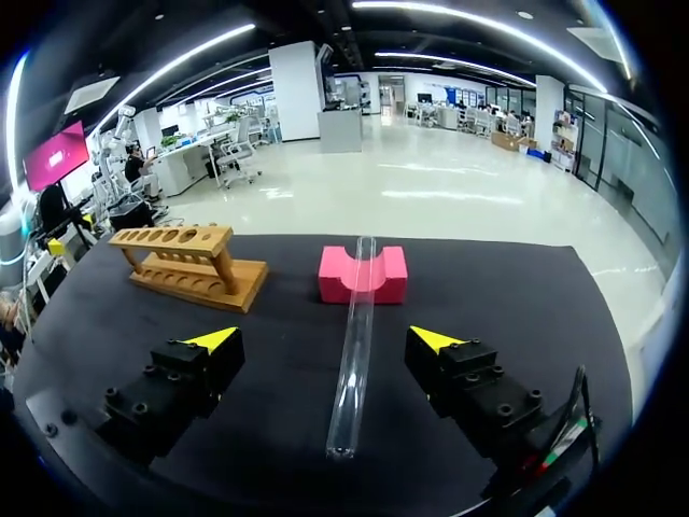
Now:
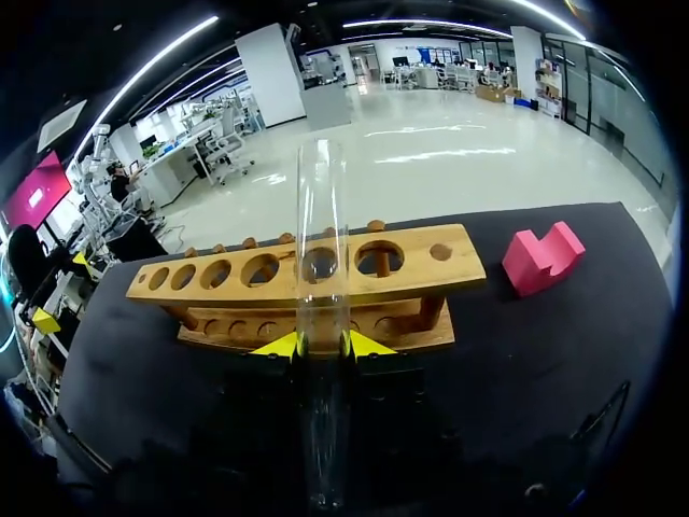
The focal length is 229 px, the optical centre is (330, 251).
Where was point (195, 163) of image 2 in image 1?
[207, 162]
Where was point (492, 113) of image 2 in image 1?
[503, 161]
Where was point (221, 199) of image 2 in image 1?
[223, 202]
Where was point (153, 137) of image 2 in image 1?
[176, 127]
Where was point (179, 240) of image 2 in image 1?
hidden
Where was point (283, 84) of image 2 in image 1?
[306, 102]
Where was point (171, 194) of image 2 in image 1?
[179, 186]
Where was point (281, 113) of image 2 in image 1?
[299, 130]
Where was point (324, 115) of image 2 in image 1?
[337, 140]
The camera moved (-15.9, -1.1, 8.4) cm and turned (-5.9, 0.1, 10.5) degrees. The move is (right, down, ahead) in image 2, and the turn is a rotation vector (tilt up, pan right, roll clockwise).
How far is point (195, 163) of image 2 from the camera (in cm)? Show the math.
In image 1: (207, 162)
Lens distortion: too large to triangulate
Depth by eye: about 307.6 cm
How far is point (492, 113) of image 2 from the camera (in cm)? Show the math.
In image 1: (503, 161)
Lens distortion: too large to triangulate
Depth by eye: about 289.3 cm
